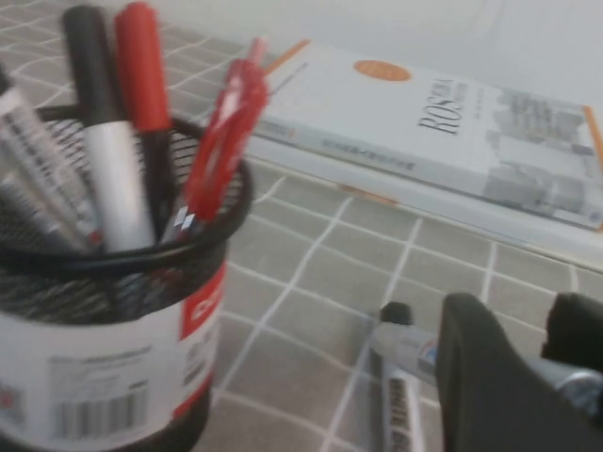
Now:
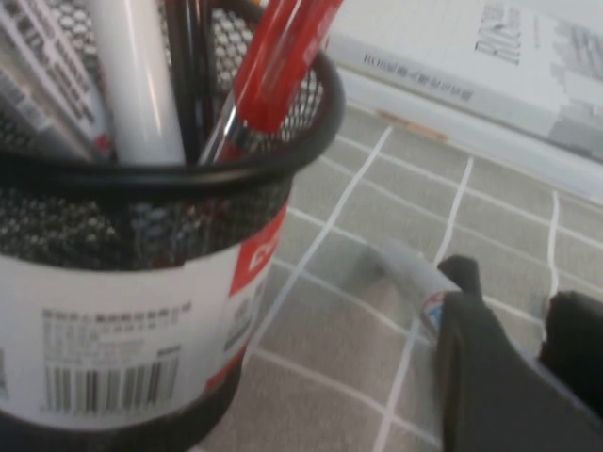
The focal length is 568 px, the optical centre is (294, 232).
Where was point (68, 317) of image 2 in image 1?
[66, 362]
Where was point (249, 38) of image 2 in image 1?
[197, 152]
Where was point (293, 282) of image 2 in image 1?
[256, 335]
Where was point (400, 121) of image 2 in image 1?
[358, 192]
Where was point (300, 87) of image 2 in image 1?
[228, 185]
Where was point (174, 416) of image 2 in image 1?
[150, 439]
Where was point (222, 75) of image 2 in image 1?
[179, 180]
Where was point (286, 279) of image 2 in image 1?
[250, 332]
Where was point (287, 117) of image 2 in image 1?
[220, 206]
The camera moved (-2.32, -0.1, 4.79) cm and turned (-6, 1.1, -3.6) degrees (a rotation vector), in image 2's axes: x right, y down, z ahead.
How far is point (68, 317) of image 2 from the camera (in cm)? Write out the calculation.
Same point in image 1: (66, 362)
Lens distortion: small
With the camera's turn undone = (66, 362) rotated by (6, -1.1, 3.6) degrees = (51, 287)
Shift in y = 287 − 317 = -30 px
Pixels from centre = 287 − 232 = 55 px
Depth = (focal length × move down − pixels from centre × move ahead) / shift = (568 × (-0.1) − 55 × 4.79) / (-30) = (-56.8 − 263.45) / (-30) = -320.25 / (-30) = 10.7 cm
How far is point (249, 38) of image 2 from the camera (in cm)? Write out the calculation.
Same point in image 1: (197, 152)
Lens distortion: small
With the camera's turn undone = (197, 152) rotated by (6, -1.1, 3.6) degrees = (191, 83)
Shift in x = 191 − 249 = -58 px
Pixels from centre = 191 − 294 = -103 px
Depth = (focal length × move right − pixels from centre × move ahead) / shift = (568 × (-2.32) − (-103) × 4.79) / (-58) = (-1317.76 − (-493.37)) / (-58) = -824.39 / (-58) = 14.2 cm
